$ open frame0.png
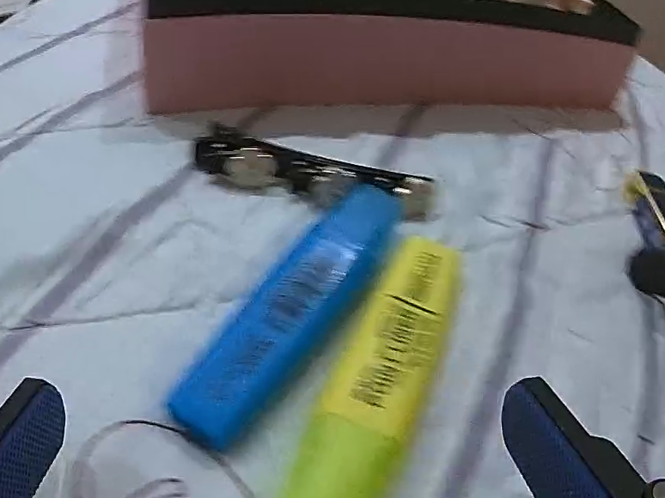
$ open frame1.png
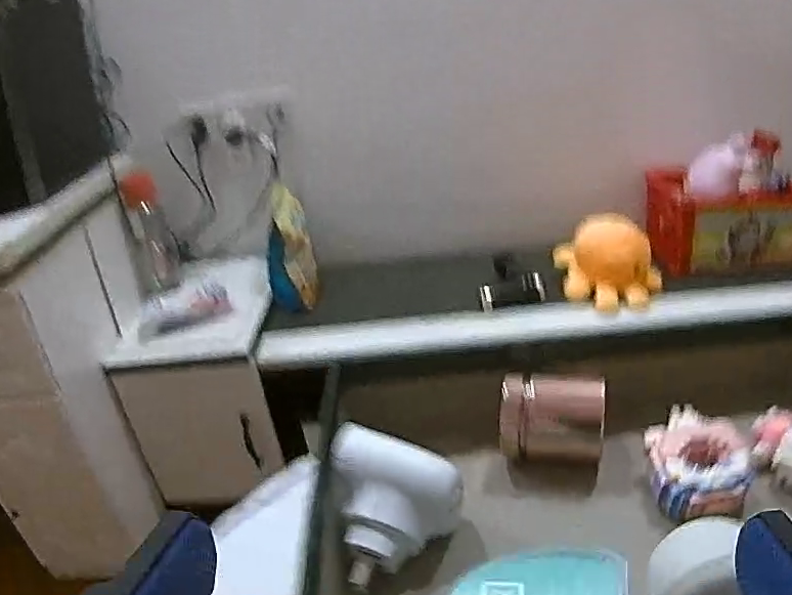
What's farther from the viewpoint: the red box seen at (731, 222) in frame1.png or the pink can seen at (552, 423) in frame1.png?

the red box

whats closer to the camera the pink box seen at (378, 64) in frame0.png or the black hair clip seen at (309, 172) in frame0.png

the black hair clip

